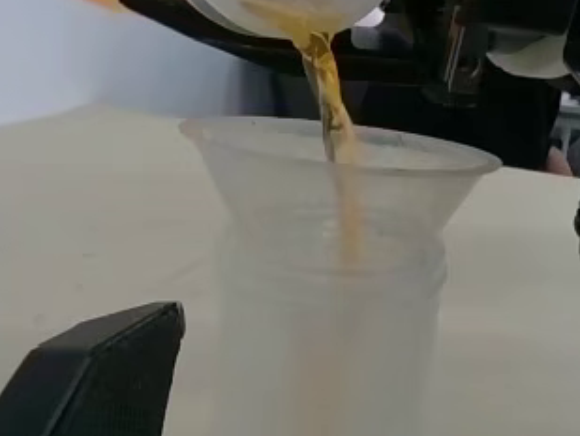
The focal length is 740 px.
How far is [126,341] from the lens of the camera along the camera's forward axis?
84 mm

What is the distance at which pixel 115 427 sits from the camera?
0.077 metres

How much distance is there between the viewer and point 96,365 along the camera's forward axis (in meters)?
0.075

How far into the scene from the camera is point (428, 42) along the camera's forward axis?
0.604 ft

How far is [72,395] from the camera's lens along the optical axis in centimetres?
7.0

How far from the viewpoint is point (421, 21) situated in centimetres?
18.6

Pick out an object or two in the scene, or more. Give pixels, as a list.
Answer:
- clear funnel (342, 170)
- thin orange stream (327, 96)
